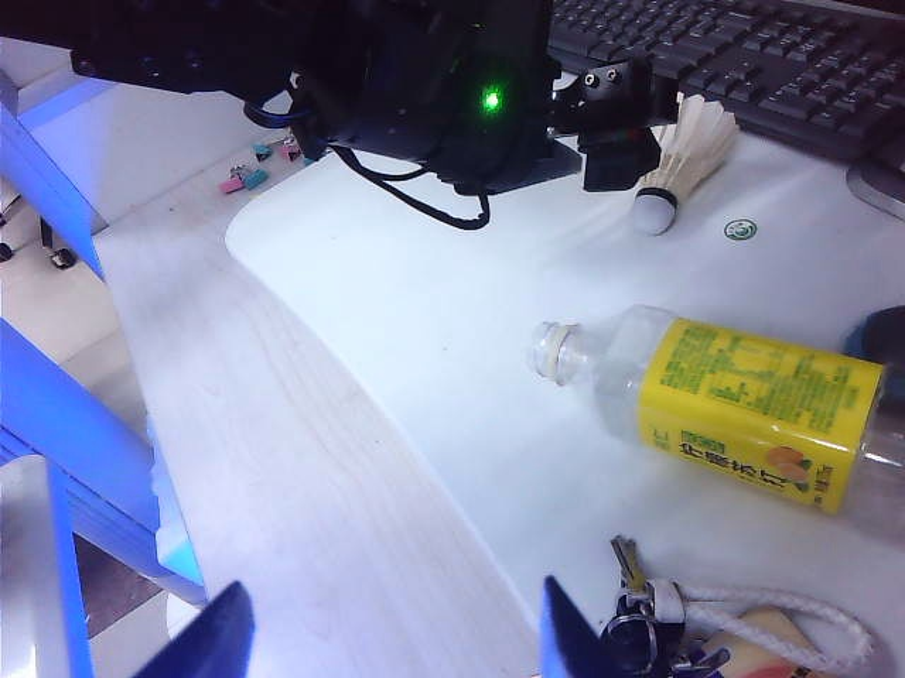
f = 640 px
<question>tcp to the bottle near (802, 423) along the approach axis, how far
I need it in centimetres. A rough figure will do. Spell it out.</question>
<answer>Fourteen centimetres</answer>
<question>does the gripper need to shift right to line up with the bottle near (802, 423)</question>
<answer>Yes</answer>
